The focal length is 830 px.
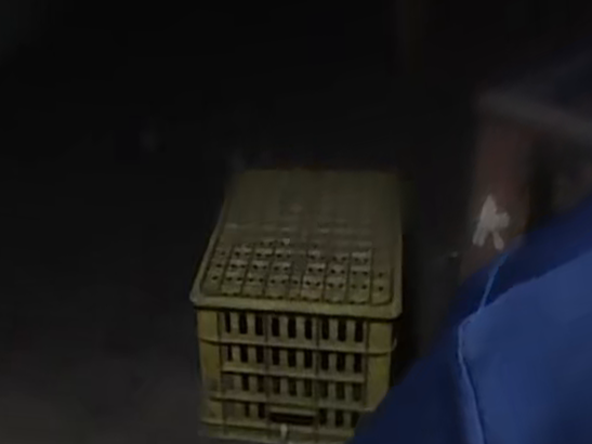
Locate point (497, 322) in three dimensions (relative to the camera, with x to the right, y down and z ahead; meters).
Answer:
(0.046, 0.023, 0.200)

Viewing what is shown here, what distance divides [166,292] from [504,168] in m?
0.869

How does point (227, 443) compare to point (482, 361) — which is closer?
point (482, 361)

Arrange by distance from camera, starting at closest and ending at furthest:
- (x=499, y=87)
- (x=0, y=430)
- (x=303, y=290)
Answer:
(x=499, y=87) < (x=303, y=290) < (x=0, y=430)

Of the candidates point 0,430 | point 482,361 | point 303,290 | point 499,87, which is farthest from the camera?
point 0,430

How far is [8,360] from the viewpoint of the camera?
1473mm

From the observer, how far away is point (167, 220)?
4.676ft

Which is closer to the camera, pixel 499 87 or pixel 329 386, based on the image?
pixel 499 87

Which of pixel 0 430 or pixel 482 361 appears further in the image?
pixel 0 430

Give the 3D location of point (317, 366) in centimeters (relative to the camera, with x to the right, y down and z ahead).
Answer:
(3.1, 21.8, 125.5)

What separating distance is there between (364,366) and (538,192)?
1.798 ft

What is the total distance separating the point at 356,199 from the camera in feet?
4.670

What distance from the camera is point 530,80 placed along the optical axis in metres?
0.765

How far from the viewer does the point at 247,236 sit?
133.9 cm

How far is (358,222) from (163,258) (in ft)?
1.163

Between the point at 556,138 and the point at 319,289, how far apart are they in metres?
0.545

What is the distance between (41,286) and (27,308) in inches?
2.07

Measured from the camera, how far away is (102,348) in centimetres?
148.8

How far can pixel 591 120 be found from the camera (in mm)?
757

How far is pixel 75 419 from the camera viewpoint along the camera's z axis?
1402 mm

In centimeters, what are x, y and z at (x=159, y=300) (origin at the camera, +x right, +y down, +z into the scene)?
(-24.8, 14.4, 148.8)

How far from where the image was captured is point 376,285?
1231mm

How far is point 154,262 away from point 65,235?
16.6cm
